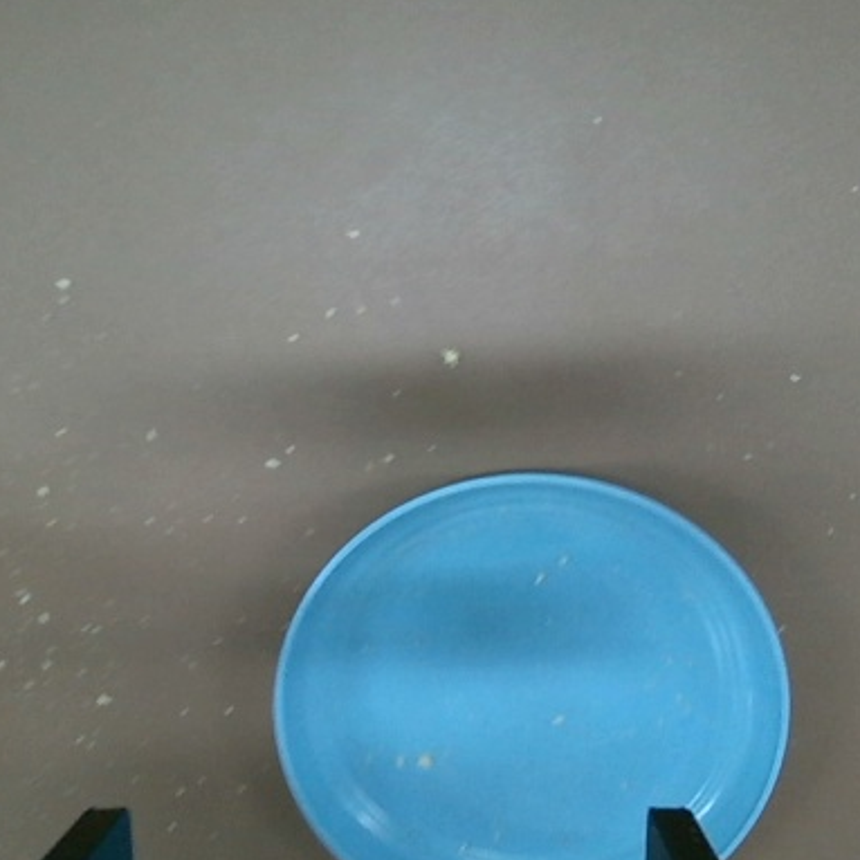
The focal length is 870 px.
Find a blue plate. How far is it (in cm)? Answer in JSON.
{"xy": [531, 701], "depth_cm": 35.7}
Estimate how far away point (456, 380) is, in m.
0.332
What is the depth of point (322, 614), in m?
0.339
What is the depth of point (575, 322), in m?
0.326
